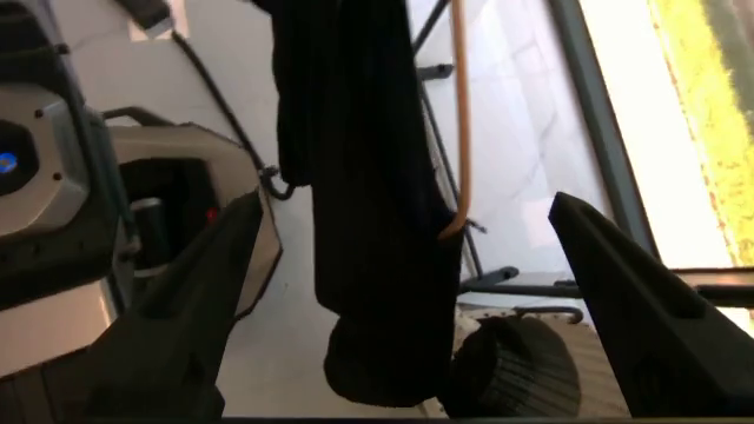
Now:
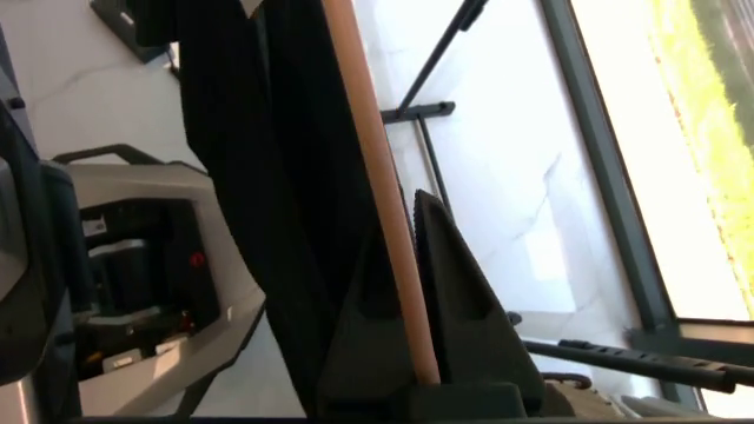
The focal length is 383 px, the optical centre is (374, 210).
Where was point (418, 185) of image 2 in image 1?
hidden
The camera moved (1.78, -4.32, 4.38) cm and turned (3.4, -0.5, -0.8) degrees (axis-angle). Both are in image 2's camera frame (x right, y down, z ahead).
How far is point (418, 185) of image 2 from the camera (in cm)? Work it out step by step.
In image 1: hidden, so can't triangulate
Depth: about 101.4 cm
